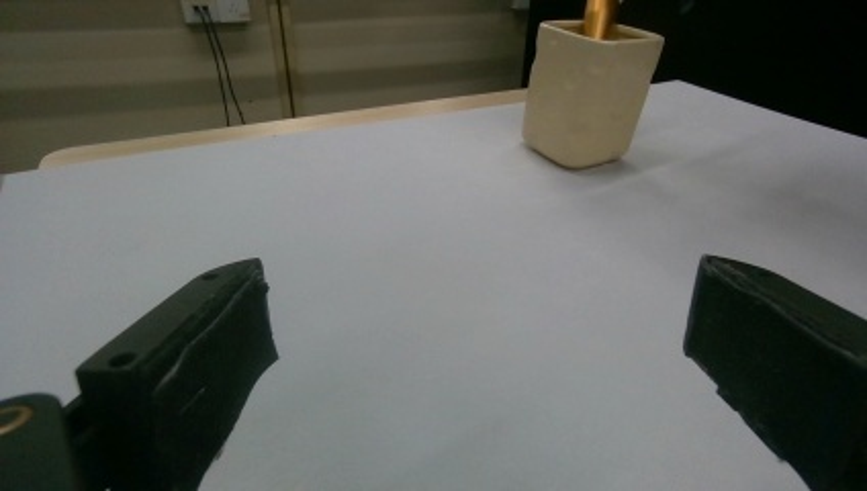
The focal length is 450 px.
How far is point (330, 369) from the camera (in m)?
0.208
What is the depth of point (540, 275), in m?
0.273
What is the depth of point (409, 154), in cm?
40.1
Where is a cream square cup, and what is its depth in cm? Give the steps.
Position in the image: (591, 74)
Edges: (577, 166), (600, 42)
Size in pixels = sqrt((600 - 577)**2 + (166 - 42)**2) = 126 px
Physical size ~ 10.0 cm
Depth = focal length * physical size / size in pixels = 450 * 10.0 / 126 = 35.7 cm
